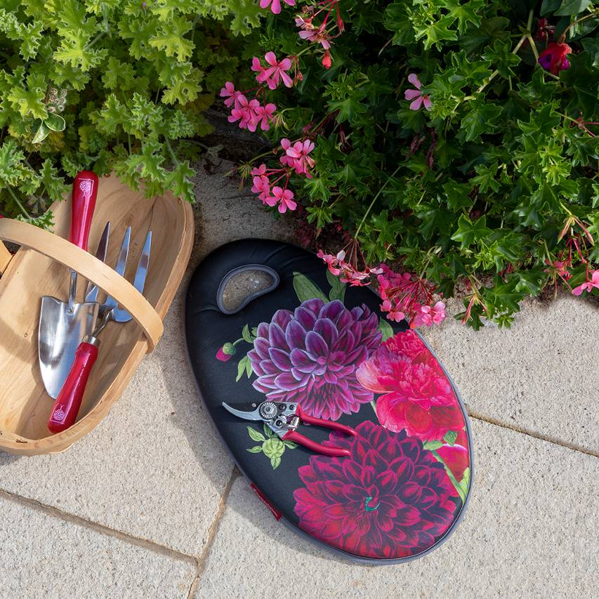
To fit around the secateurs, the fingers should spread 5 centimetres.
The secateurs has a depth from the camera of 122 centimetres.
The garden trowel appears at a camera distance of 121 centimetres.
